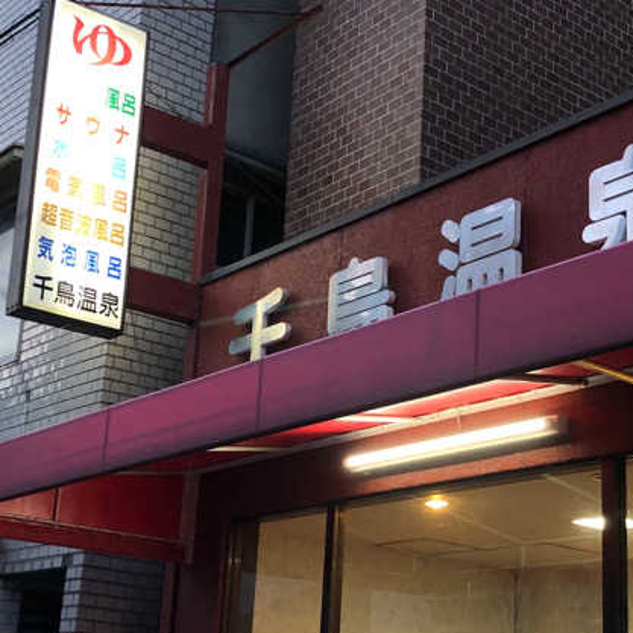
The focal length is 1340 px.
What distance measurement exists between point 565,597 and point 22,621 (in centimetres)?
589

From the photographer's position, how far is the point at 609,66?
12.4 metres

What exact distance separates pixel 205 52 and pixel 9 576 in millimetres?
4902

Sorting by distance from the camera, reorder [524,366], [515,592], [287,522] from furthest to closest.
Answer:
[287,522] > [515,592] > [524,366]

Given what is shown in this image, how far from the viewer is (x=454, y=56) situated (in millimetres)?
11041

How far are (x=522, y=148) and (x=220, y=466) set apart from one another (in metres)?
3.38

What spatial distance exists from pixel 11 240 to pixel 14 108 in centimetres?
130

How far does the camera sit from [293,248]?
388 inches

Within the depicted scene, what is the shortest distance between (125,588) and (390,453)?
3.19m

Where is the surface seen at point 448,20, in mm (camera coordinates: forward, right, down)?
(11103, 1086, -2427)

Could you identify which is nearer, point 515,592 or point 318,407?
point 318,407

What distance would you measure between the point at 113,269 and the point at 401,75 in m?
2.89

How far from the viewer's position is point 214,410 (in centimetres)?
704

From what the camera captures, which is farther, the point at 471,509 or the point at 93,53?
the point at 93,53

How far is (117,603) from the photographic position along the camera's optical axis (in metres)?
10.6

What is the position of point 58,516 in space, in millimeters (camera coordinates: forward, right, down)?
(9436, -1815, 1411)

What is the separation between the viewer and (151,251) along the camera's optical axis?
11.4 m

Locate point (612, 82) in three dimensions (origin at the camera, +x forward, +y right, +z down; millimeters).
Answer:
(12400, 2730, -2152)

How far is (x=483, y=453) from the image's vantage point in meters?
8.00

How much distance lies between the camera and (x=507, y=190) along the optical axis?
823 cm

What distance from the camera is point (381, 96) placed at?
438 inches

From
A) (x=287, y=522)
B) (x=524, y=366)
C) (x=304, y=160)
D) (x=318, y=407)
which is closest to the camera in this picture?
(x=524, y=366)

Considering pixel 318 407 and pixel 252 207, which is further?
pixel 252 207
